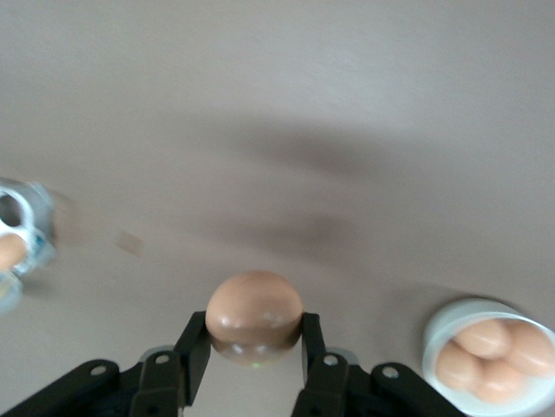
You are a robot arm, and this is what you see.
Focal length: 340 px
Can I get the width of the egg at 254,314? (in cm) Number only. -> 4.1
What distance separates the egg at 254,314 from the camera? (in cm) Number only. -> 13.7
